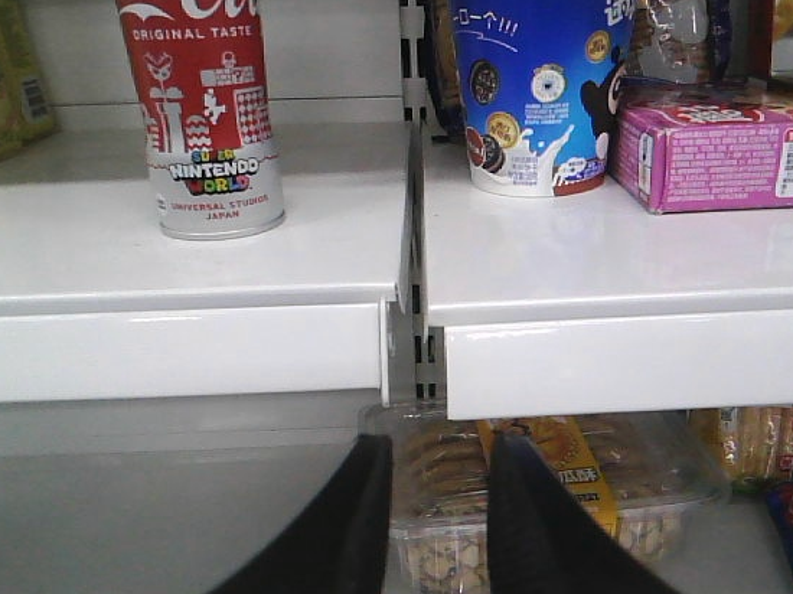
If I flick the blue printed cup sideways toward whichever left-or-right border of the image is closest, does it go left or right? -> right
Of the gripper's right or left sides in the wrist camera view, which one lacks the blue printed cup? -> left
